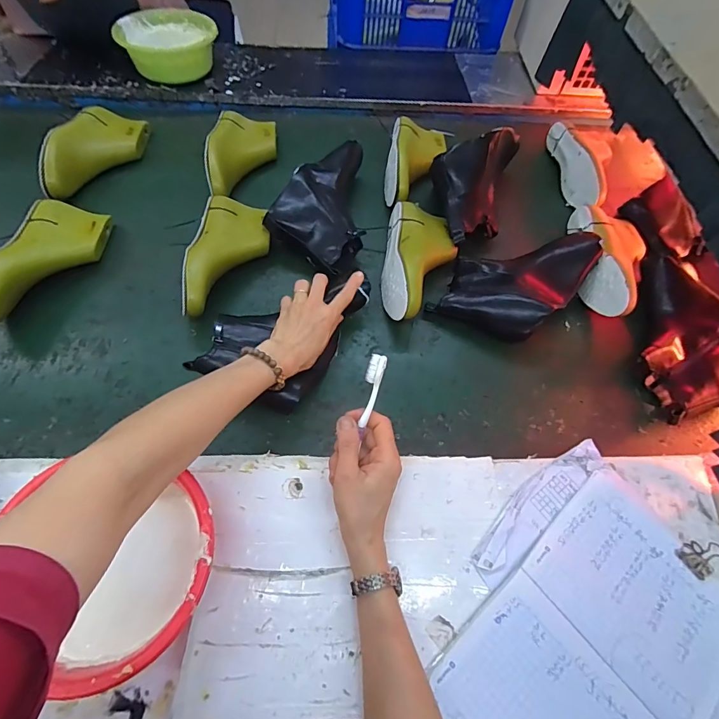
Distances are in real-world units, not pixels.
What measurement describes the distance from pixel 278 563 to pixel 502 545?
9.55 inches

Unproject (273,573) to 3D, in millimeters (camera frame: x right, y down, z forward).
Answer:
(-90, 223, 424)

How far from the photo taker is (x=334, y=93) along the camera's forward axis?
857mm

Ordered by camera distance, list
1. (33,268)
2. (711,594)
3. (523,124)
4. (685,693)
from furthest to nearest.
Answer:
1. (523,124)
2. (33,268)
3. (711,594)
4. (685,693)

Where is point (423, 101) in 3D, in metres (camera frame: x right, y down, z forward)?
(0.138, -0.553, 0.865)

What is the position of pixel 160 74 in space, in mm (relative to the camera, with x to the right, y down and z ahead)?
(-400, -572, 804)

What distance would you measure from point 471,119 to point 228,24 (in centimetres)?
94.8

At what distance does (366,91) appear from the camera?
0.87m

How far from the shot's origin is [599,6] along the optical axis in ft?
2.26

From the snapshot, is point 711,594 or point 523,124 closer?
point 711,594

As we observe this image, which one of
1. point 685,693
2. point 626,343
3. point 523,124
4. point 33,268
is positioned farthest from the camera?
point 523,124

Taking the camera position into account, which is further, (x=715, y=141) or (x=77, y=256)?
(x=77, y=256)

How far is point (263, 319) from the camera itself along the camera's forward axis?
582 millimetres

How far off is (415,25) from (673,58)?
2.052 feet

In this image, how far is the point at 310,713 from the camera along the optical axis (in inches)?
14.88

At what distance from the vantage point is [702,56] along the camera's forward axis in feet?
1.64

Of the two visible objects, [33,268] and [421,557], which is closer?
[421,557]

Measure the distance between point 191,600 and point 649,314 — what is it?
0.74 meters

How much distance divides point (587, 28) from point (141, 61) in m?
0.84

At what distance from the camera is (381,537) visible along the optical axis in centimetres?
40.5

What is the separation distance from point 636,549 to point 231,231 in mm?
661

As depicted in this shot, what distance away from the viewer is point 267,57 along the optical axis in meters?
0.93

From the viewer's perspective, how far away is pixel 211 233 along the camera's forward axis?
599 mm
